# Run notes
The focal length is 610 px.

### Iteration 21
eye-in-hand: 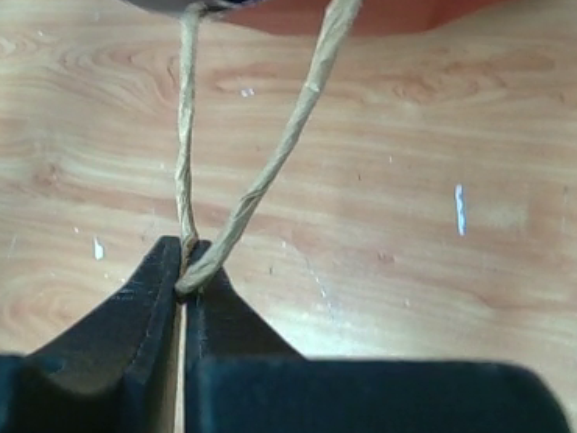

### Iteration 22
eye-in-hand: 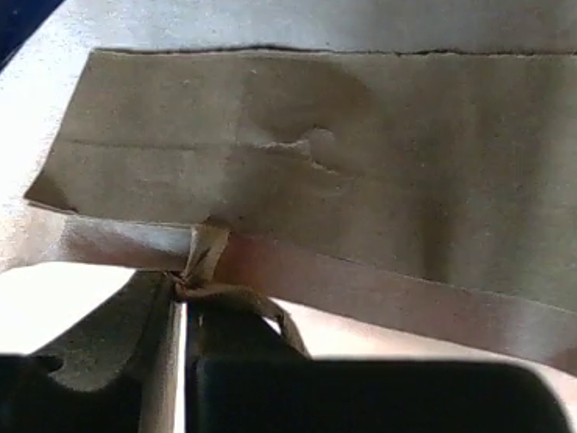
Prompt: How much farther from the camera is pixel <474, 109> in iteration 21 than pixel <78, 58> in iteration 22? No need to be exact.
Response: 206 mm

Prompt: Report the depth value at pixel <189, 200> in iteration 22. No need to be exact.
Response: 134 mm

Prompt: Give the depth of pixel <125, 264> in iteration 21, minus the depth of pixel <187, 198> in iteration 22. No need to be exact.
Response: 292 mm

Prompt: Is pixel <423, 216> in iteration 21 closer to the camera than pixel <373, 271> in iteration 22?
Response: No

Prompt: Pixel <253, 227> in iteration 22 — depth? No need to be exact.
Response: 132 mm

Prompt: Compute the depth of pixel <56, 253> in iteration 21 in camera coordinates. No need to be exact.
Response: 455 mm

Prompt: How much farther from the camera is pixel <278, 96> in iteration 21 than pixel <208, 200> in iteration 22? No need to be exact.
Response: 260 mm

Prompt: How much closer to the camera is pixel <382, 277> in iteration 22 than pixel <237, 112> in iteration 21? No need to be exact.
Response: 272 mm

